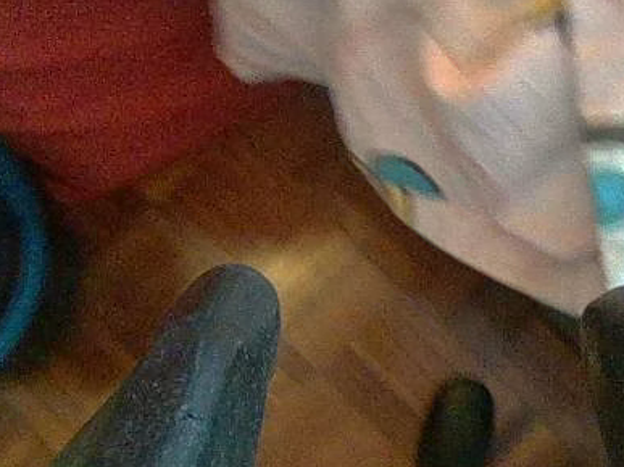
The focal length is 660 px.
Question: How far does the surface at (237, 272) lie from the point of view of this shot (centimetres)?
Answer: It's roughly 10.2 centimetres from the lens.

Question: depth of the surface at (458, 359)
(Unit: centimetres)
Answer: I'd estimate 66.3 centimetres.

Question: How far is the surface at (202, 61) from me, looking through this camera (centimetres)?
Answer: I'd say 57.8 centimetres.

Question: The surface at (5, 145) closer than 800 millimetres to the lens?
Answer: Yes.

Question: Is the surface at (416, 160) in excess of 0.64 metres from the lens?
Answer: No.

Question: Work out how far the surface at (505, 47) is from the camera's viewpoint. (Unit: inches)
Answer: It's roughly 11.2 inches from the lens.

